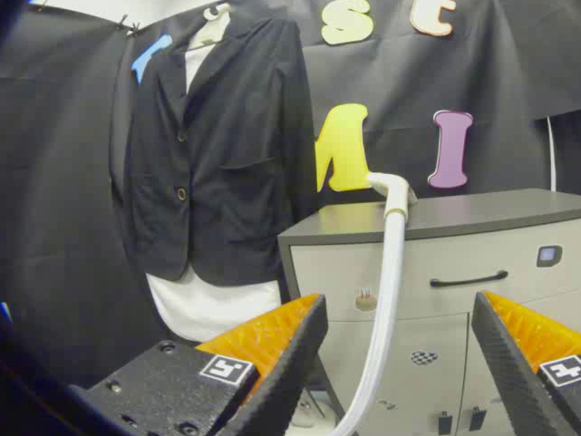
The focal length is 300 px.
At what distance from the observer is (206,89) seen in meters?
0.532

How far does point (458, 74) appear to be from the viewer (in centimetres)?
78.5

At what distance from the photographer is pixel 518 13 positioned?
1.838 feet

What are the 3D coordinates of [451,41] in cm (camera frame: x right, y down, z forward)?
(51.4, -73.6, 76.6)

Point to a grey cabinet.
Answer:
[507,210]

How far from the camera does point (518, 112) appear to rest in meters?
0.729

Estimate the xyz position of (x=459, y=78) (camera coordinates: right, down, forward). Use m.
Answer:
(0.538, -0.556, 0.787)

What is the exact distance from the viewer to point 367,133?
0.916 metres

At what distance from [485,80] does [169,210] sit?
1073mm

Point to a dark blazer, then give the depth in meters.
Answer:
(212, 151), 0.533 meters

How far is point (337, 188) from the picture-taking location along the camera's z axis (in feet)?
3.197

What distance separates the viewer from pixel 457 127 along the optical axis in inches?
33.19

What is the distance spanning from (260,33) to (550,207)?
687 mm

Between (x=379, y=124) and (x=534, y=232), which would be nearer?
(x=534, y=232)

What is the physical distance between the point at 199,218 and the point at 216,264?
0.317 feet

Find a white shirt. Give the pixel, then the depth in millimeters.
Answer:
[208,310], 549 millimeters

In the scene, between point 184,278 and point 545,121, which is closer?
point 184,278

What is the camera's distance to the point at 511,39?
0.658m

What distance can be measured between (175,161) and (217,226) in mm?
170

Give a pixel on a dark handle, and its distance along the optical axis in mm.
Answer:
(469,280), 345 mm

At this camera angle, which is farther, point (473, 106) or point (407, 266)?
point (473, 106)
